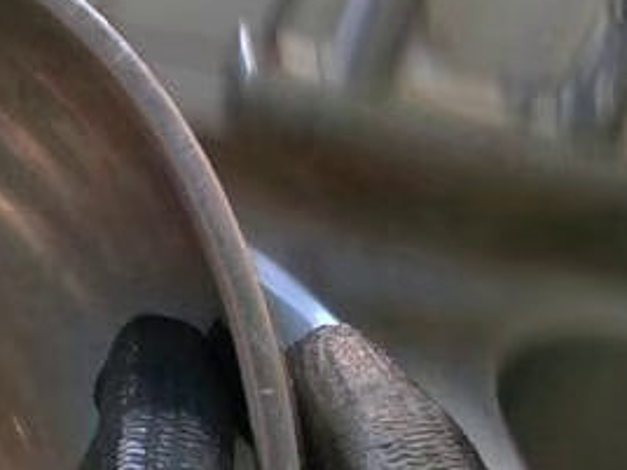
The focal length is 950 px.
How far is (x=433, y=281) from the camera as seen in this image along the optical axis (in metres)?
0.380

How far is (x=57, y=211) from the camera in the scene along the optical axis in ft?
0.375

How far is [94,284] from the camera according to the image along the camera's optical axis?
4.44 inches

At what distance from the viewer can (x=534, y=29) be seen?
17.04 inches

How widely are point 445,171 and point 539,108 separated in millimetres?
37

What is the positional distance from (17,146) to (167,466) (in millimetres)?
59

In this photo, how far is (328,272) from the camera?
36.2 cm

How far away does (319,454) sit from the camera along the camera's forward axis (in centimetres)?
7.5

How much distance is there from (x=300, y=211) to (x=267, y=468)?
0.324 meters

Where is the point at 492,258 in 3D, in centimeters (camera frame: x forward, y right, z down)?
(41.2, 7.3, 1.0)

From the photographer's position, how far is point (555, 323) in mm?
386

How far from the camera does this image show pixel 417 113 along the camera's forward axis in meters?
0.328

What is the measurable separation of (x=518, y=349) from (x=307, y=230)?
0.091 metres

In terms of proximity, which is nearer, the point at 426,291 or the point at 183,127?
the point at 183,127

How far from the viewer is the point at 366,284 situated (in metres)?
0.364

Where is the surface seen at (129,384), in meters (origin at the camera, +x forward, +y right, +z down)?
(0.079, -0.016, 0.013)

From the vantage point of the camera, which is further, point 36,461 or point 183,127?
point 36,461

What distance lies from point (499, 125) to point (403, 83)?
36 millimetres

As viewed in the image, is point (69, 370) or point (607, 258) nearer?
point (69, 370)

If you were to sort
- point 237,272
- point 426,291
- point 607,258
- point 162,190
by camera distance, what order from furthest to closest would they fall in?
point 607,258 > point 426,291 > point 162,190 > point 237,272

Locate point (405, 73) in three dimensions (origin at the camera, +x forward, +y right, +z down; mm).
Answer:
(328, 30, -54)

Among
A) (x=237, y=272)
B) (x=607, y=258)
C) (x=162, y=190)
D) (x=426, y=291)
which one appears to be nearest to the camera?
(x=237, y=272)

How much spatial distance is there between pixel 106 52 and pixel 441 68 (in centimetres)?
26.3
